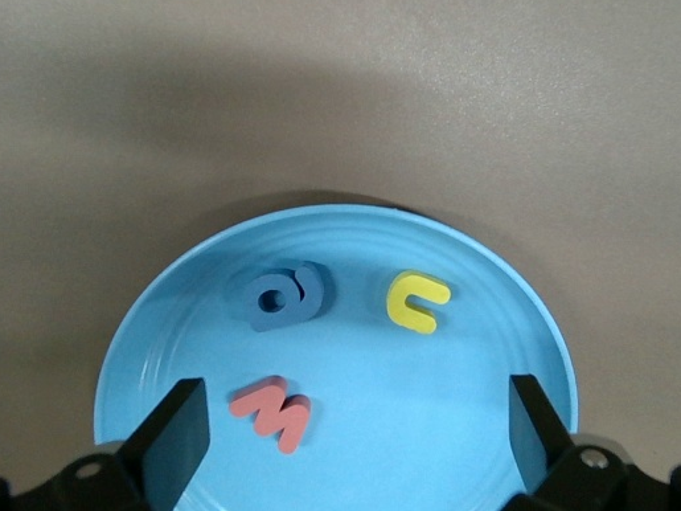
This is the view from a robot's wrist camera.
the blue plate @ (x=406, y=433) position wrt fingertips	Right 0.02 m, down 0.05 m, forward 0.06 m
